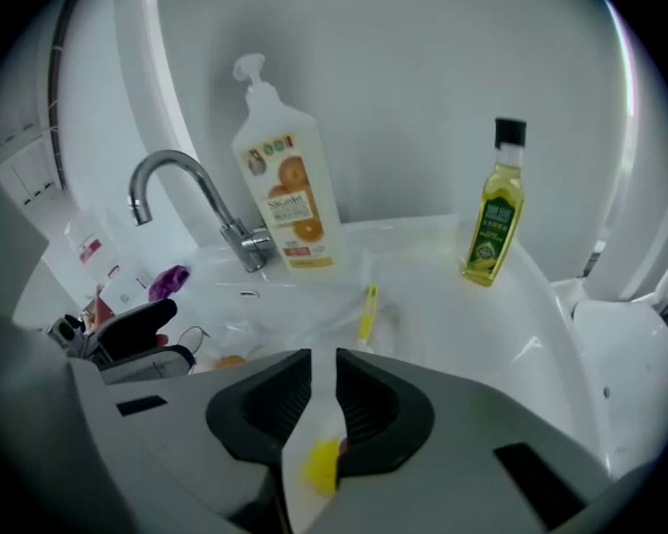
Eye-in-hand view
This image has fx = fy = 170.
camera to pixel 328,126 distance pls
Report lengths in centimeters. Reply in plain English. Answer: The distance between the camera and pixel 328,126 comes out to 29.6 centimeters.
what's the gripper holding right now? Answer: something white with a yellow patch
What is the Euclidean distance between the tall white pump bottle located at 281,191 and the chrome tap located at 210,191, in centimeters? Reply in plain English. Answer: distance from the tall white pump bottle located at 281,191 to the chrome tap located at 210,191 is roughly 14.9 centimeters
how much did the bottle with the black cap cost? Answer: can't tell from the photo
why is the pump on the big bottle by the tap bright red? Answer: it isn't red, the pump on that bottle is white.
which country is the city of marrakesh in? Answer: marrakesh is in morocco.
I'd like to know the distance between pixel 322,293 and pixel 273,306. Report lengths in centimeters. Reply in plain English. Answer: A string stretched from pixel 322,293 to pixel 273,306 would measure 11.4 centimeters.
